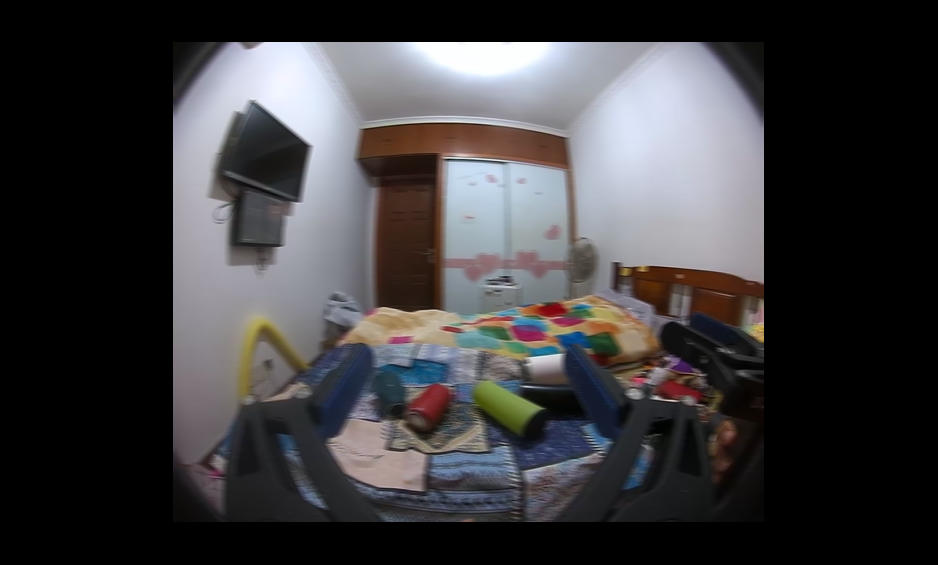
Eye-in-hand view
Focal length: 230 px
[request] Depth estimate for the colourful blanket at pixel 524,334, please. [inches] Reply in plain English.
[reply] Approximately 39.4 inches.
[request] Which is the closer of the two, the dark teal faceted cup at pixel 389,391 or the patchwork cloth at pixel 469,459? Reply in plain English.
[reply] The patchwork cloth is nearer the lens.
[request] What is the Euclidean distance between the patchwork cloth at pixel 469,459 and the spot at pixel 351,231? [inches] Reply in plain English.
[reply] The distance is about 99.5 inches.
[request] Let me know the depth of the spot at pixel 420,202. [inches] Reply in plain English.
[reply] 112.7 inches, roughly.
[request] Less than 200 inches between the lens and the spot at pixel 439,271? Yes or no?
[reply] yes
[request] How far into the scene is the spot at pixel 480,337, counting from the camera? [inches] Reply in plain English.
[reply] The spot at pixel 480,337 sits about 34.5 inches away.
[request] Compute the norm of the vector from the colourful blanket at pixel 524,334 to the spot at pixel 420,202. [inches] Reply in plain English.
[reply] It comes to 95.7 inches.
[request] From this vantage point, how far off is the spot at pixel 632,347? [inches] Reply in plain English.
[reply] It's roughly 33.6 inches from the lens.
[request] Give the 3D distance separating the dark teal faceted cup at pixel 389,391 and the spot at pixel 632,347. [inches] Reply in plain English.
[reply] approx 41.5 inches
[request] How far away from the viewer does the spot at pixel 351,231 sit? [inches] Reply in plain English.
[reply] Maybe 89.2 inches.
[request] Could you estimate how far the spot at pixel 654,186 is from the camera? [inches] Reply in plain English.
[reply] 43.8 inches.
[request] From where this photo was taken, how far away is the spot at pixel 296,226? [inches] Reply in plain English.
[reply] Roughly 48.8 inches.
